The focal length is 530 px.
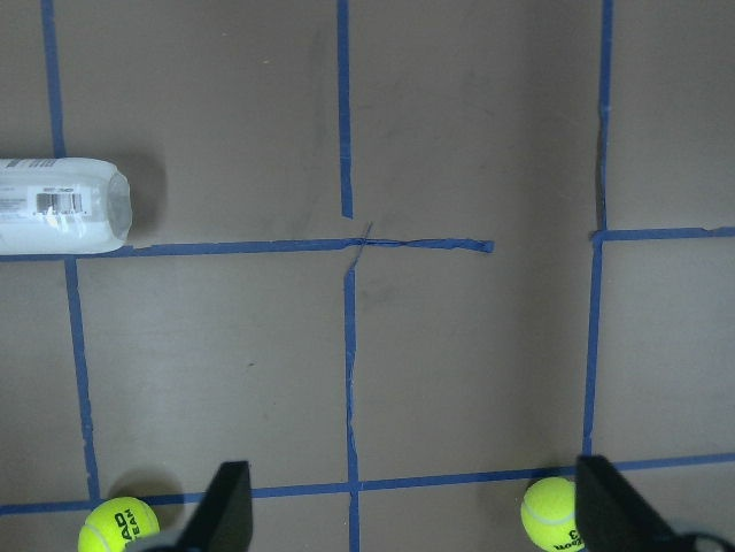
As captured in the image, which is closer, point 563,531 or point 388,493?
point 563,531

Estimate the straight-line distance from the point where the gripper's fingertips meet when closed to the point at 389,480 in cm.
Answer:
38.7

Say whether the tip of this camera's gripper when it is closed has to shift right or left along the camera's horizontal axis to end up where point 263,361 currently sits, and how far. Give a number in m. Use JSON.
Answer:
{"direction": "left", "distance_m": 0.109}

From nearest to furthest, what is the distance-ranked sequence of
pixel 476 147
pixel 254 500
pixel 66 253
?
pixel 66 253 → pixel 476 147 → pixel 254 500

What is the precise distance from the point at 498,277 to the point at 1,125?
17.74 inches

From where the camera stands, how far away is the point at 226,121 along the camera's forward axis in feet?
1.500

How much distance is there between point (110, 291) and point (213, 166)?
0.143 metres

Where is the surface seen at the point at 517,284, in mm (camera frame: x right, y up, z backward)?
(140, -6, -502)

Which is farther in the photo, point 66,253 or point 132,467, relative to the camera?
point 132,467

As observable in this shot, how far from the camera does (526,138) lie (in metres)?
0.482

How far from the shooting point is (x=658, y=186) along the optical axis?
499 millimetres

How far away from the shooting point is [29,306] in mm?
467

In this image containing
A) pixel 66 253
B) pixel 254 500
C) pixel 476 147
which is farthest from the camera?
pixel 254 500

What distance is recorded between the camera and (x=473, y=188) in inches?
19.07

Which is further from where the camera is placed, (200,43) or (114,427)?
(114,427)

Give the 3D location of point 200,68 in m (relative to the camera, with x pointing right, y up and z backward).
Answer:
(-0.142, 0.176, -0.449)

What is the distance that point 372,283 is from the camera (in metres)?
0.490

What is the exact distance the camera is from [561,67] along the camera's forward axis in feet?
1.556

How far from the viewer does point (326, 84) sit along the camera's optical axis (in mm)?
460

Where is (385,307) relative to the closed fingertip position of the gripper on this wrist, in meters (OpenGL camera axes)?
(0.003, 0.030, -0.334)

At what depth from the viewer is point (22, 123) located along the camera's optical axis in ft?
1.457

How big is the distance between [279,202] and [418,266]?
13.8 centimetres

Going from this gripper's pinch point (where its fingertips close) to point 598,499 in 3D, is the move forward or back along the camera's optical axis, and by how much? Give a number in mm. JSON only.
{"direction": "back", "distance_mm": 30}

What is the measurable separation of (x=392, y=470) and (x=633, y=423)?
0.810 ft

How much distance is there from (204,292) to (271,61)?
209 mm

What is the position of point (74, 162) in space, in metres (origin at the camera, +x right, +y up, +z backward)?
(-0.223, 0.087, -0.403)

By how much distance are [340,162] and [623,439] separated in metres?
0.392
